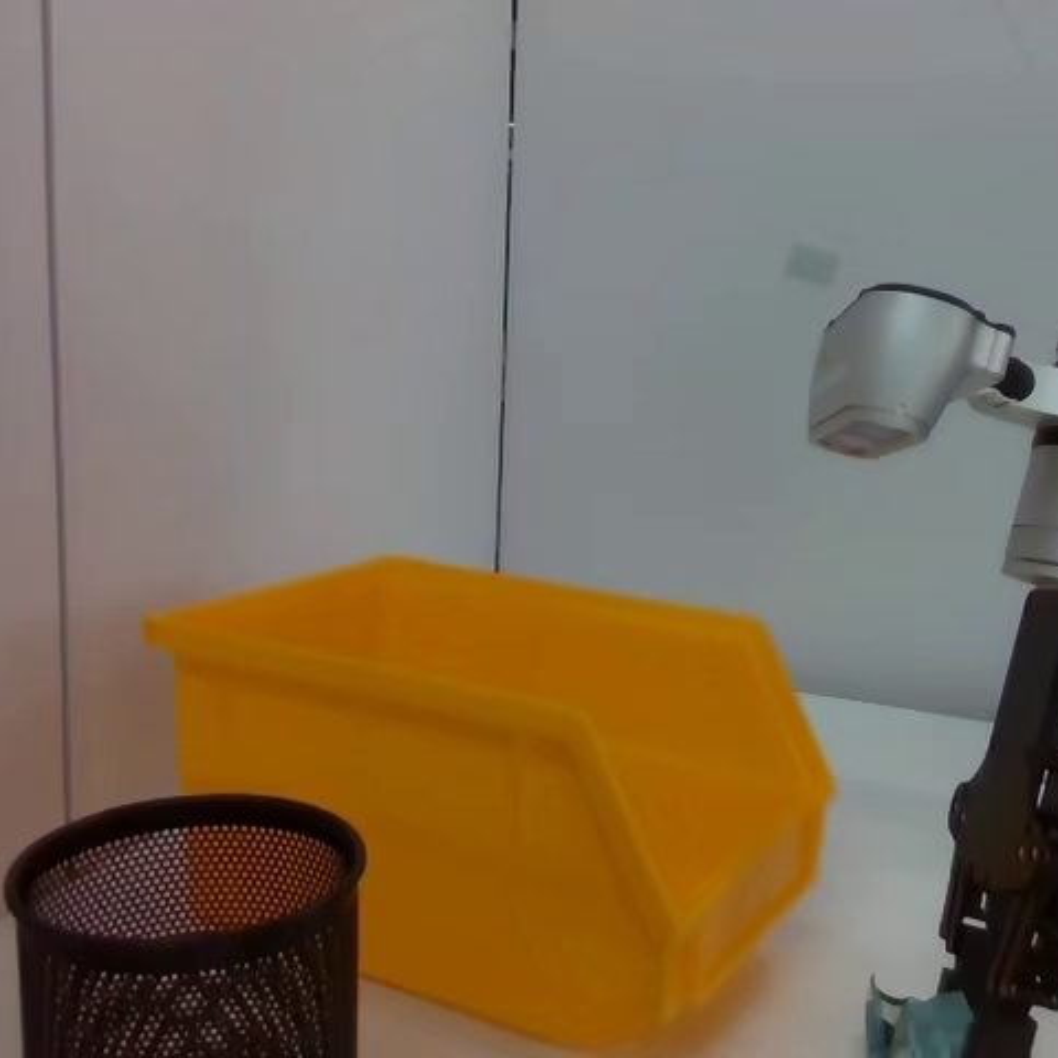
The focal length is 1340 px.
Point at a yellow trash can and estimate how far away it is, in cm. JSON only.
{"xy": [501, 794], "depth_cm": 41.9}
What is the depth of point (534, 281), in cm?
85.6
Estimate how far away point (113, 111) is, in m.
0.513
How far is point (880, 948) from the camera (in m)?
0.513
